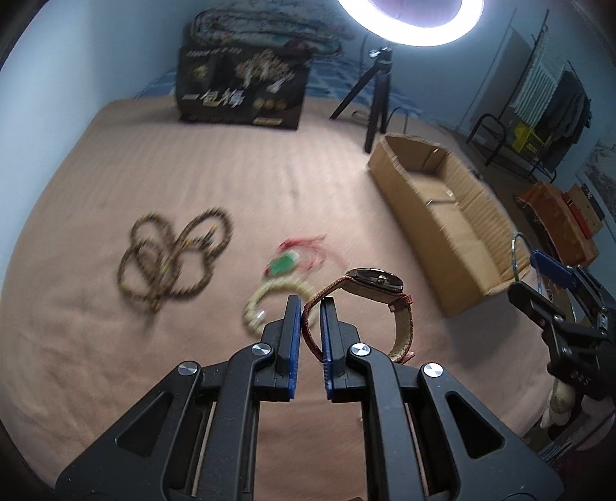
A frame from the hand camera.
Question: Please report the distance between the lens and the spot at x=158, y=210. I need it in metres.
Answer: That's 0.233 m.

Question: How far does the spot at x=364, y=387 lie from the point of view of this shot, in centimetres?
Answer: 6.3 cm from the camera.

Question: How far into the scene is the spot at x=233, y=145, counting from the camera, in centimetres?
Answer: The depth is 32.8 cm.

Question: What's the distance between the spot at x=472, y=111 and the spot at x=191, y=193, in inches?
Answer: Approximately 93.8 in.

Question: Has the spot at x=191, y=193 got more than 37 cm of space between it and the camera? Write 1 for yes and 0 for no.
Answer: 0

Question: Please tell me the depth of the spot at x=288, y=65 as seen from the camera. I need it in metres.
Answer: It's roughly 0.304 m from the lens.

